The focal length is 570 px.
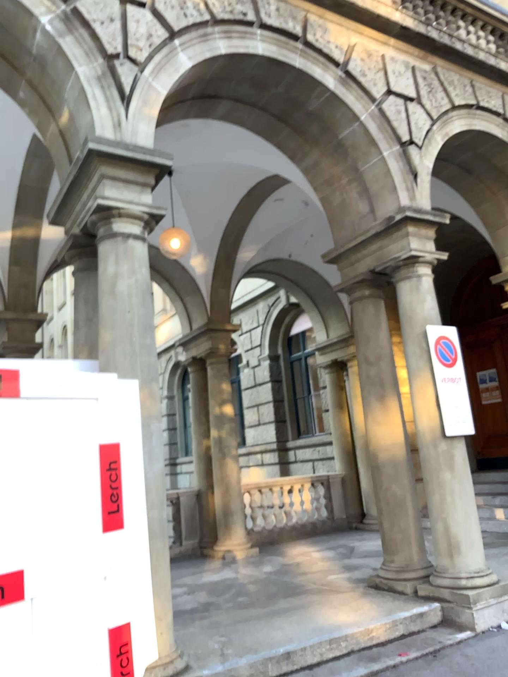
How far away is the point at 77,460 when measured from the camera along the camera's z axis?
3.18 meters

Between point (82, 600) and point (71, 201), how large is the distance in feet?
9.63

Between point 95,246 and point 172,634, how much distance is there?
2.89 m

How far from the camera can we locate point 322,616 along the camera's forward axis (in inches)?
181

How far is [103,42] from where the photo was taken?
4145mm

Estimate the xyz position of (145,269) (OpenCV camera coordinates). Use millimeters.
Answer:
(-746, -428, 3953)

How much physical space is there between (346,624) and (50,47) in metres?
4.92

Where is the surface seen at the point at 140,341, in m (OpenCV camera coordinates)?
(-0.75, 0.07, 3.81)

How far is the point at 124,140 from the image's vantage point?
405cm

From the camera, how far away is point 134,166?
3.98 m

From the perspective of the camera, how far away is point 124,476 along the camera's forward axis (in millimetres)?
3355

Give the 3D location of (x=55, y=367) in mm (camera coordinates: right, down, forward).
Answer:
(-1102, 203, 3176)

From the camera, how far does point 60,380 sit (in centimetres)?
316

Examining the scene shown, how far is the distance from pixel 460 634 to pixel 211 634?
77.6 inches

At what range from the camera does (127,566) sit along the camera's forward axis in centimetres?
330

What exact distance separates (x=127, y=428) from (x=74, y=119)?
264 centimetres

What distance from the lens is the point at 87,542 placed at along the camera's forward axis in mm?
3107
